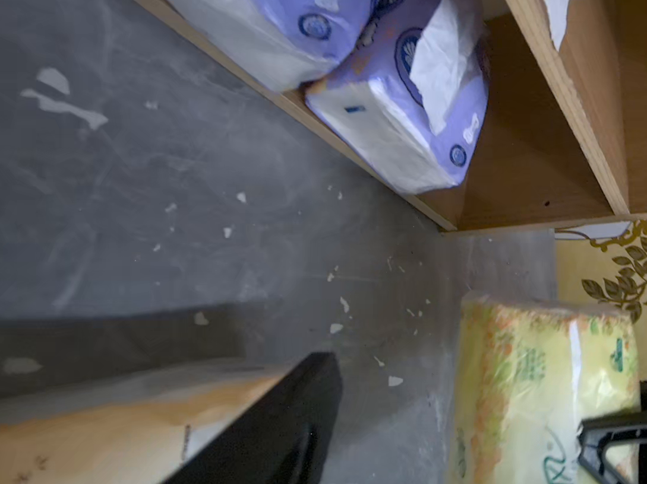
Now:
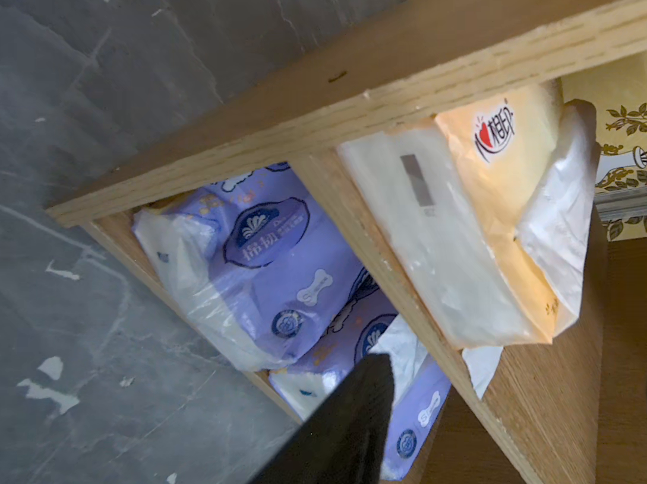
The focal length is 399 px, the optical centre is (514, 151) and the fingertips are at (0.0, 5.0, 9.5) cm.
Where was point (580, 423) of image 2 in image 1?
[613, 118]
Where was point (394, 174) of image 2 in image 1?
out of view
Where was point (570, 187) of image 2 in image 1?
out of view
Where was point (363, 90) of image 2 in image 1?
out of view
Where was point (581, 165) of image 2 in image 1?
out of view
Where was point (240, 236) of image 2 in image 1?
out of view
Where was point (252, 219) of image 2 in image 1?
out of view
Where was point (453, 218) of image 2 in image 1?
out of view
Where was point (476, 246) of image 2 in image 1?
out of view
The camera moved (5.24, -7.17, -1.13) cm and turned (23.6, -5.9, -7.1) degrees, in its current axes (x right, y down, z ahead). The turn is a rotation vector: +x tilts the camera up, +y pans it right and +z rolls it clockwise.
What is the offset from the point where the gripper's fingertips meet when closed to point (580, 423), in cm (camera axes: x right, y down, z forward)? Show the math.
Same point in image 1: (613, 118)
Lens distortion: small, but non-square pixels can throw off triangulation
Depth by eye ≈ 28.2 cm
Right of the camera ≈ 4.7 cm
Down from the camera ≈ 18.0 cm
Offset = (right, down, depth) − fingertips = (4.7, 18.0, 28.2) − (0.0, 5.0, 9.5) = (4.7, 13.0, 18.7) cm
Between the fingers? no
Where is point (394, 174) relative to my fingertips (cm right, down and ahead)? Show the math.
Same point in image 1: out of view, so can't triangulate
Depth by eye ≈ 13.3 cm
Right of the camera = (x − centre x) × depth ÷ focal length = (394 − 514) × 13.3 ÷ 399 = -4.0 cm
Down from the camera = (y − centre y) × depth ÷ focal length = (174 − 151) × 13.3 ÷ 399 = 0.8 cm
Offset = (right, down, depth) − fingertips = (-4.0, 0.8, 13.3) − (0.0, 5.0, 9.5) = (-4.0, -4.2, 3.8) cm
Between the fingers? no
